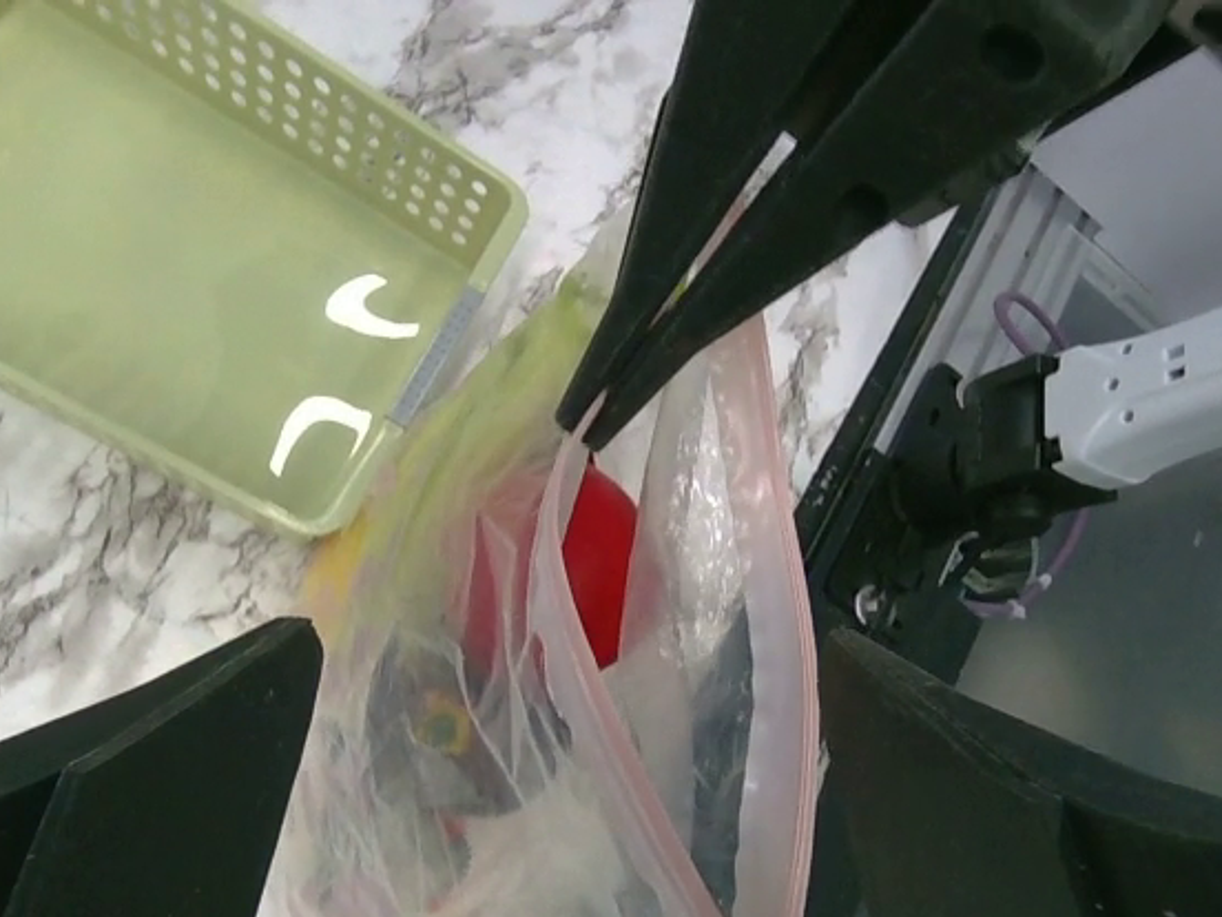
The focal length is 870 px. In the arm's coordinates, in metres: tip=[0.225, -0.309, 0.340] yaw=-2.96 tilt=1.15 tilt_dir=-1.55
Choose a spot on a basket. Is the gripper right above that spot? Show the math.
Basket: pixel (160, 222)
Spot straight below the gripper: (378, 727)
Offset right in the picture ≈ -0.129 m
Offset up in the picture ≈ 0.256 m
Picture right, in the arm's axes = (cos(yaw), sin(yaw)) = (cos(-2.96), sin(-2.96)) = (-0.984, -0.181)
Picture up, in the arm's axes = (-sin(yaw), cos(yaw)) = (0.181, -0.984)
Move = offset right * picture right + offset up * picture up = -0.129 * (-0.984, -0.181) + 0.256 * (0.181, -0.984) = (0.173, -0.229) m
Target = tip + move = (0.225, -0.309) + (0.173, -0.229) = (0.398, -0.538) m
Distance to move = sqrt(0.173^2 + (-0.229)^2) = 0.287 m
Lined up (within 0.02 m)? 0.287 >= 0.02, so no
